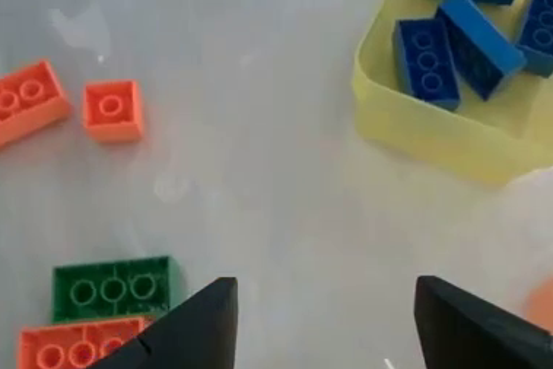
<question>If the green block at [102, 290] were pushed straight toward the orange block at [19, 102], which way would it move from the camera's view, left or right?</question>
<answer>left</answer>
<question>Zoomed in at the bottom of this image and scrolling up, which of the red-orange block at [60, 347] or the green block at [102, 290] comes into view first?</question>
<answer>the red-orange block</answer>
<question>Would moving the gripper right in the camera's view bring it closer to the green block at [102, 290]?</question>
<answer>no</answer>
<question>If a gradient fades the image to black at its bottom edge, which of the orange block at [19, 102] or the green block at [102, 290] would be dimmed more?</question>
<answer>the green block</answer>
